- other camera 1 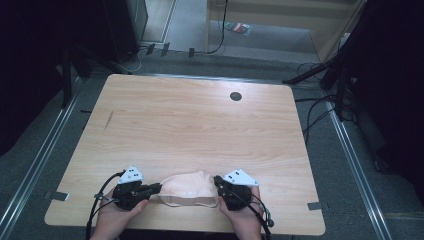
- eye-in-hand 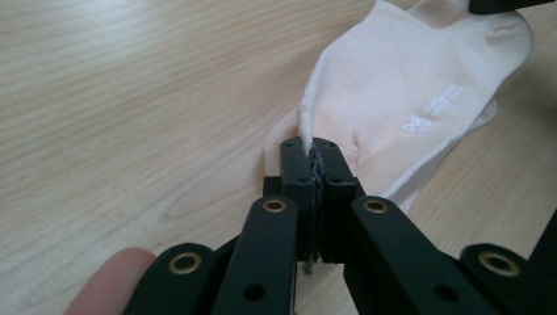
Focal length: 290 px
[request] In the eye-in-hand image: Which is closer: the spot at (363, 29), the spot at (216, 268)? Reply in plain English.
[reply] The spot at (216, 268) is closer.
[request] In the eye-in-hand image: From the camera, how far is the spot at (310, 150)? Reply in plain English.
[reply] It's about 106 millimeters away.
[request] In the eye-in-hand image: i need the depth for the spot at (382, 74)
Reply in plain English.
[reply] 162 millimeters.
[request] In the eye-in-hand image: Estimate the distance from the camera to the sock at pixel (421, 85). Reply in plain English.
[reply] Around 164 millimeters.
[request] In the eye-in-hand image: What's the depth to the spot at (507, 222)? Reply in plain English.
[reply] I'd estimate 162 millimeters.
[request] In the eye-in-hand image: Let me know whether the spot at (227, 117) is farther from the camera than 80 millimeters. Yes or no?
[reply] yes
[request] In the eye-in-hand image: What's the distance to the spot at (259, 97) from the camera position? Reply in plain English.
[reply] That's 155 millimeters.
